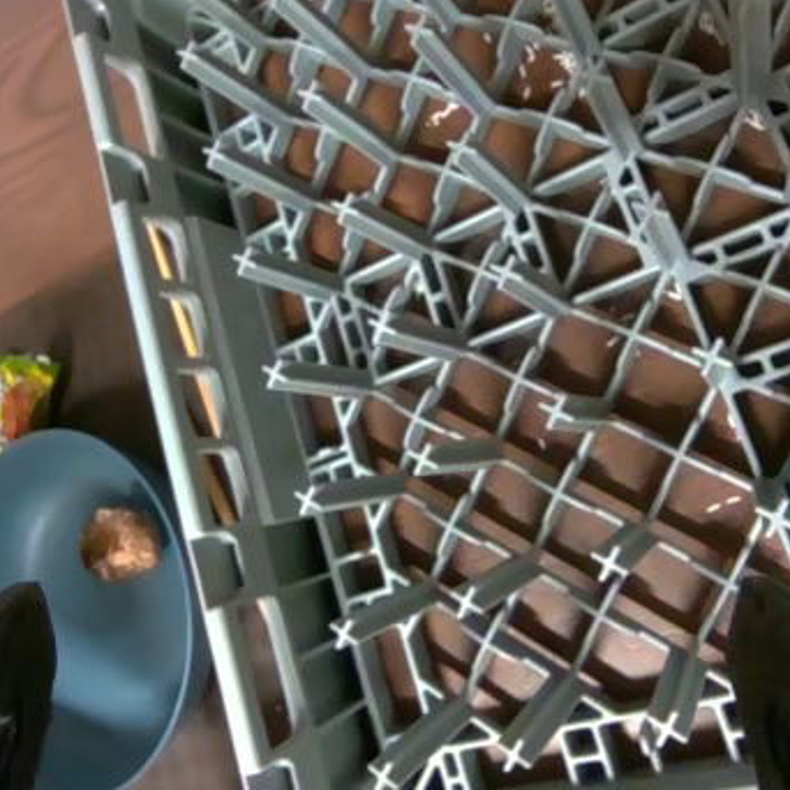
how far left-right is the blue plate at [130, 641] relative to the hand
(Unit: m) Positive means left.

0.161

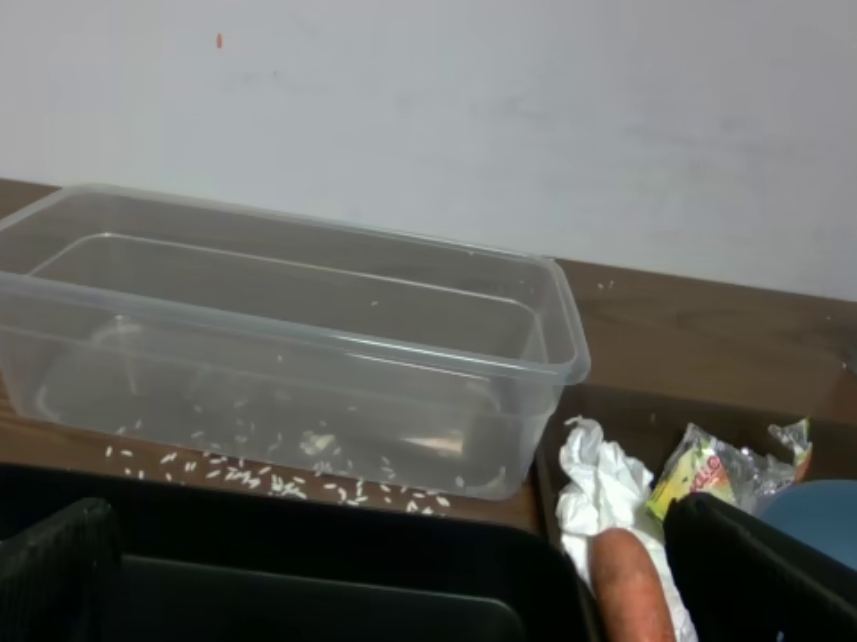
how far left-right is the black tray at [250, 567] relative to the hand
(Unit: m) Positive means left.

0.065

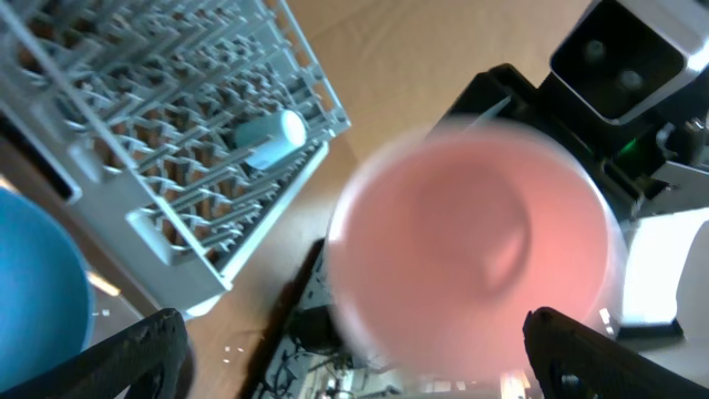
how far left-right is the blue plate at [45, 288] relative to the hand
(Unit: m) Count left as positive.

0.245

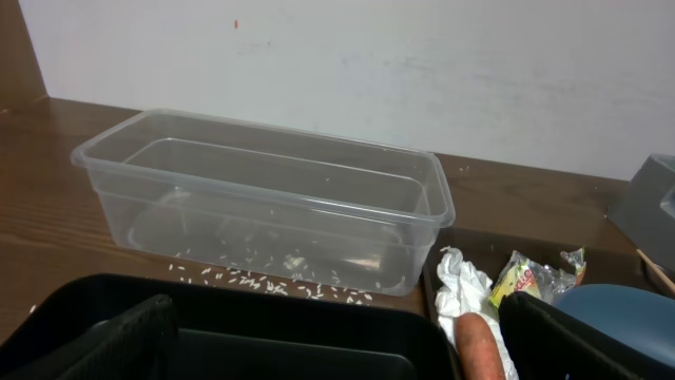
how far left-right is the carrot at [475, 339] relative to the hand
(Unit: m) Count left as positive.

-0.102

